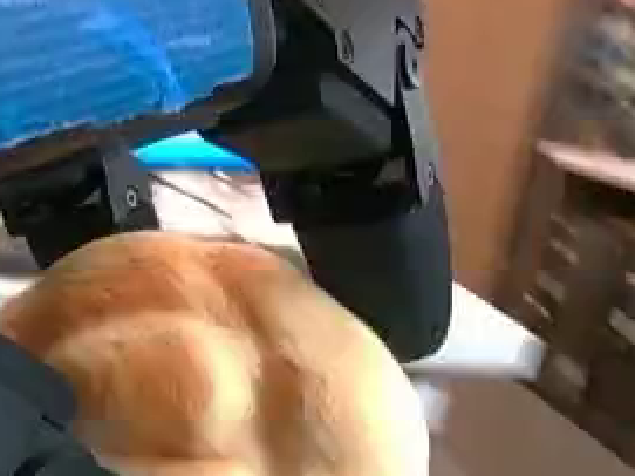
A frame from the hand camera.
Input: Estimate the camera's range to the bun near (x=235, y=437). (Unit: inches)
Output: 5.4 inches.
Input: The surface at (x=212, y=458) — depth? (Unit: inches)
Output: 5.3 inches.
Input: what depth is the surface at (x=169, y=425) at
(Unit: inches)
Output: 5.2 inches.
